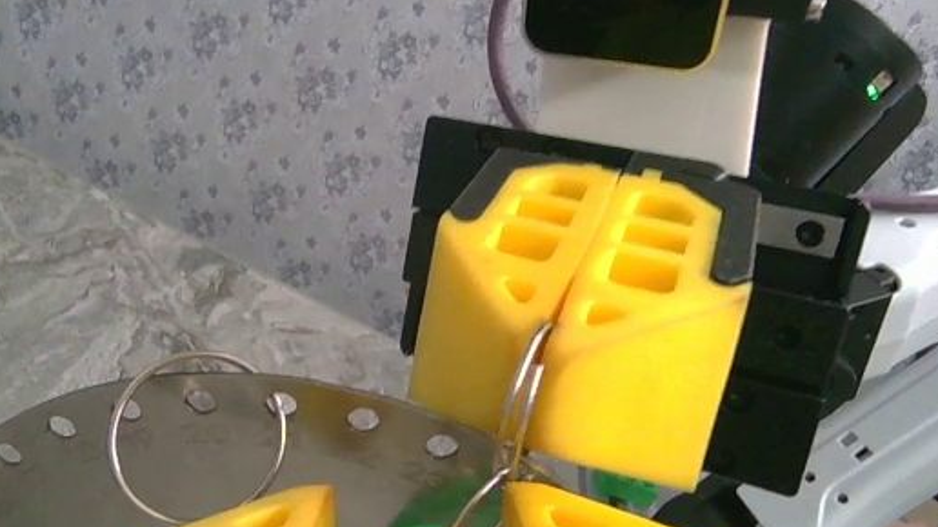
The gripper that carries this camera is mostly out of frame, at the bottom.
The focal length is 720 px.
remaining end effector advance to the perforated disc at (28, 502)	0.8 cm
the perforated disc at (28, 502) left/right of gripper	left
